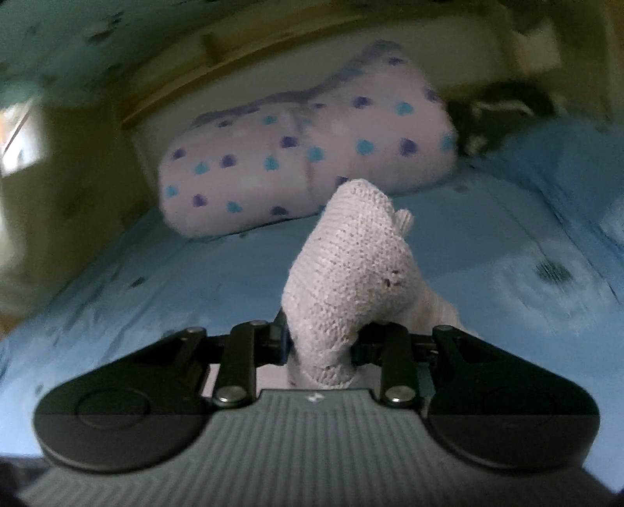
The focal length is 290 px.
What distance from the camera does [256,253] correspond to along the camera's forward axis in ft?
2.145

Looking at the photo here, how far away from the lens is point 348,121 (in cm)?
64.6

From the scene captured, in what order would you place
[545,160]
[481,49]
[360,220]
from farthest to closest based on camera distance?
[481,49], [545,160], [360,220]

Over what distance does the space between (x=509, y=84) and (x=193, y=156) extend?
1.155 meters

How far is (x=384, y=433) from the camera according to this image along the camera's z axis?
4.4cm

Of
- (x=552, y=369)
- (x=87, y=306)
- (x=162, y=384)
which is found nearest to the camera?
(x=162, y=384)

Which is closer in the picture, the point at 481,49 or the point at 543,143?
the point at 543,143

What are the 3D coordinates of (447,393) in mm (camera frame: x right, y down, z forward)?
(28, 33, 52)

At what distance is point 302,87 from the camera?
1.134m

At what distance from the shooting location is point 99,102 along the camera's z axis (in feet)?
3.285

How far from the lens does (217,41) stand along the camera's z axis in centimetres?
103.8

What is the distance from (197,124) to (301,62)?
555 millimetres

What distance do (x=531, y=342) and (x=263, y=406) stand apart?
288 millimetres

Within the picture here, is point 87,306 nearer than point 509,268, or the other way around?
point 509,268

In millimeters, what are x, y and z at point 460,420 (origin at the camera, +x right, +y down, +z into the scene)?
(28, 35, 44)

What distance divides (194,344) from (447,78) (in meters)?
1.329

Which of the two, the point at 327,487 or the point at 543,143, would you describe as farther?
the point at 543,143

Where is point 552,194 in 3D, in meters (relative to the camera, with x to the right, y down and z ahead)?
(0.453, -0.090, 0.418)

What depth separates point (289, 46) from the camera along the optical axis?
3.335 feet

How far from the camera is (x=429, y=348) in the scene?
8.2cm

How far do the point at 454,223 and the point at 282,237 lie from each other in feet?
1.295

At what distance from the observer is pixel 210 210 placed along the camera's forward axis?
2.507ft

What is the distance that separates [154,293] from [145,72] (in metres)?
1.212
